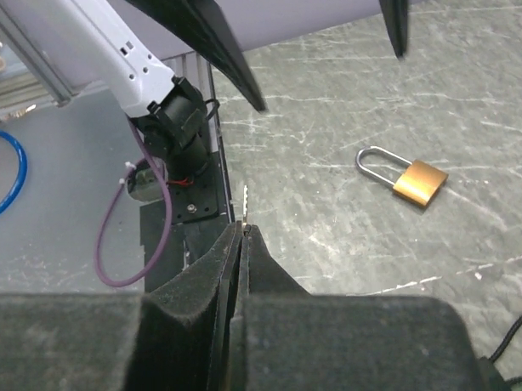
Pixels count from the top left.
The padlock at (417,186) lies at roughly 18.0 inches from the camera.
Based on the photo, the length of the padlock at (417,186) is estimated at 4.6 inches.
